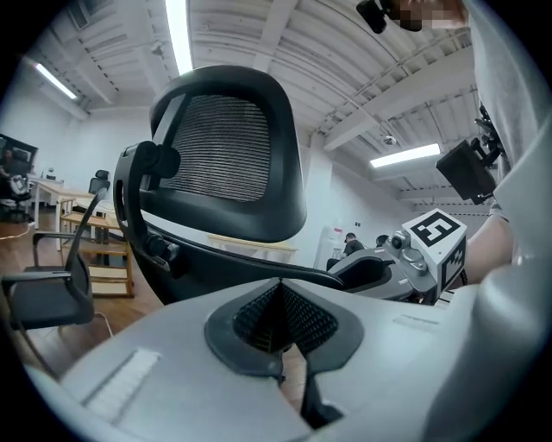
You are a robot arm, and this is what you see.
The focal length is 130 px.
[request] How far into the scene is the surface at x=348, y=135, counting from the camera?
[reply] 1.77m
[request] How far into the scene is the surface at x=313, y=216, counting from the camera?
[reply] 2.33m
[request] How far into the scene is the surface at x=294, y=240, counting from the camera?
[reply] 2.24m
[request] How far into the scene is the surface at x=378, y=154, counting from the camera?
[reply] 2.35m
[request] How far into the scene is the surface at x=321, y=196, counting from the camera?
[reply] 2.36m
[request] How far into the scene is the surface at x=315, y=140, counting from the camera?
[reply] 2.29m
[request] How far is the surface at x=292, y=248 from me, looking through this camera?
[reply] 1.42m
